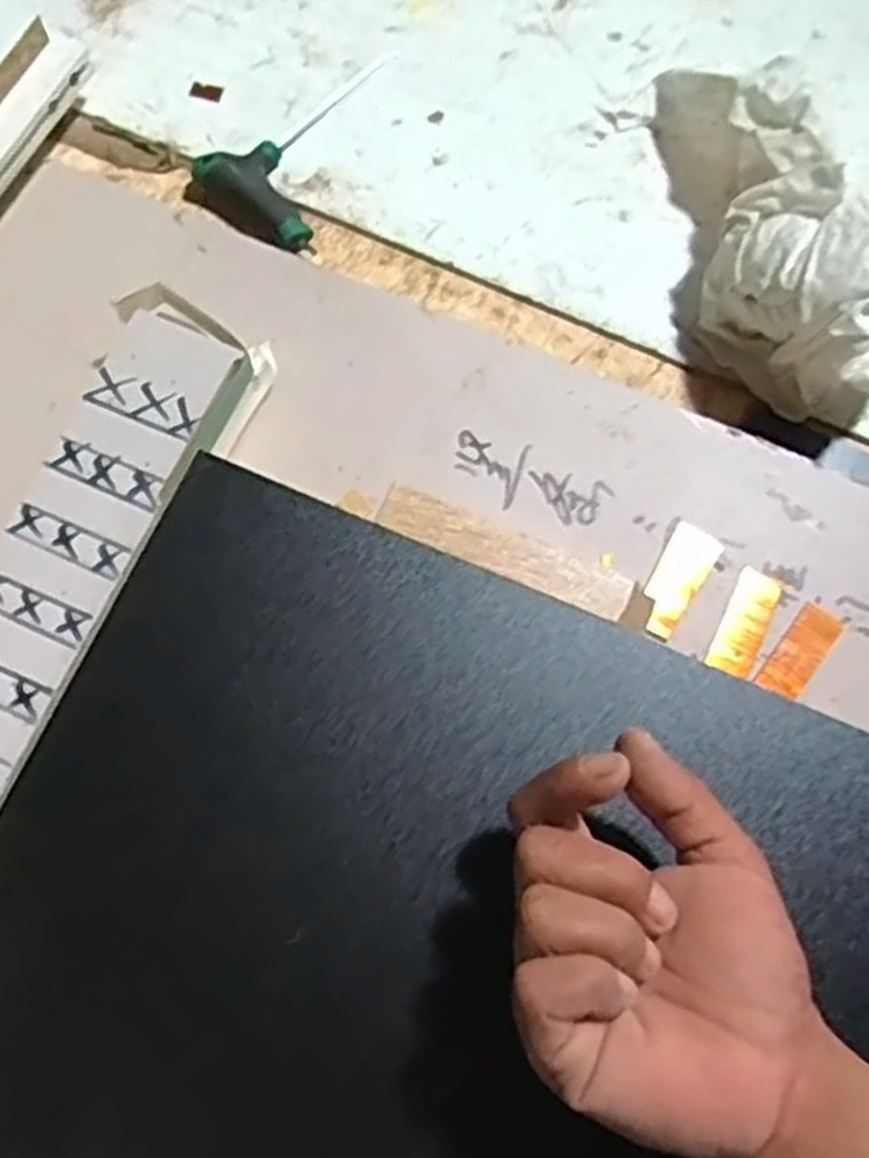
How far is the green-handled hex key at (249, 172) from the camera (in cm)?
48.3
